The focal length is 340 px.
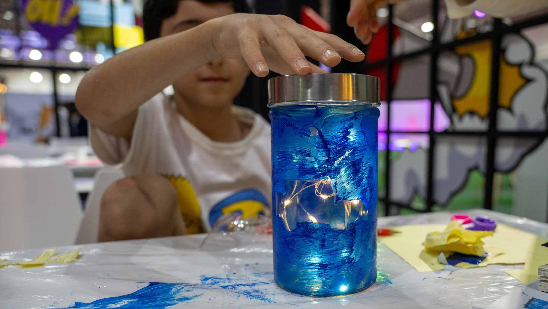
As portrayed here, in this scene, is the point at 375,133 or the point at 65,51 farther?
the point at 65,51

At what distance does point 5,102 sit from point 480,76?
20.9 feet

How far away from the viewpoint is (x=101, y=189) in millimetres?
1410

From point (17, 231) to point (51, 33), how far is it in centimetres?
316

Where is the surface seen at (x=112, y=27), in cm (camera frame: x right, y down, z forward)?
(-173, -136, 361)

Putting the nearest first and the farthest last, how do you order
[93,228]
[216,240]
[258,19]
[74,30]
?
[258,19] < [216,240] < [93,228] < [74,30]

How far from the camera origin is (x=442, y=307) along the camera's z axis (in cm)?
41

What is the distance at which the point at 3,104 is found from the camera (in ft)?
17.2

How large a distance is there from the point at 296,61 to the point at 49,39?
4.07 m

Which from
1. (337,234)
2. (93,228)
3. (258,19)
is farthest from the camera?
(93,228)

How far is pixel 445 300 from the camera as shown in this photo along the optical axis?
1.39ft

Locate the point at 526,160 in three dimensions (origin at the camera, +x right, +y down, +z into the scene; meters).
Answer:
(0.88, 0.02, 1.17)

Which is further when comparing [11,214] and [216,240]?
[11,214]

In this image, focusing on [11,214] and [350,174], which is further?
[11,214]

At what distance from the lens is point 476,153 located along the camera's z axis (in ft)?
4.54

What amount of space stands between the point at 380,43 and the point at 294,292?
6.22ft

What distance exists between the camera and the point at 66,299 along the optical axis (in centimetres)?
43

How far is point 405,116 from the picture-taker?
1.84 m

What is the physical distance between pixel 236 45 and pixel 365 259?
355 mm

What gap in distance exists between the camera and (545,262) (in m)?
0.53

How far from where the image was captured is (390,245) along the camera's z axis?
0.64 m

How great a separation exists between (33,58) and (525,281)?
17.7ft

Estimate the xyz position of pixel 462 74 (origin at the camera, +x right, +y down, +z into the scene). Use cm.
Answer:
(80, -34, 143)
